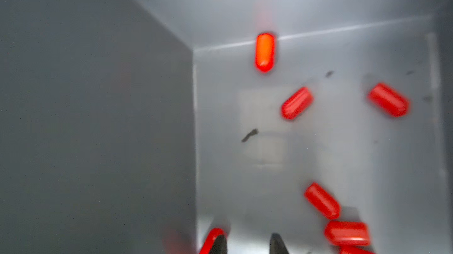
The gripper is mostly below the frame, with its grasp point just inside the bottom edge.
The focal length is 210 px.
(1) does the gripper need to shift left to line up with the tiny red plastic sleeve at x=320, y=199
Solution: no
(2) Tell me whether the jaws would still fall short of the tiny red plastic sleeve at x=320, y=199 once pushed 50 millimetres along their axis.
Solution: no
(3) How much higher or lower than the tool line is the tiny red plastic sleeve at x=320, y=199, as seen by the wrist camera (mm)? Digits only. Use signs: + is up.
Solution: 7
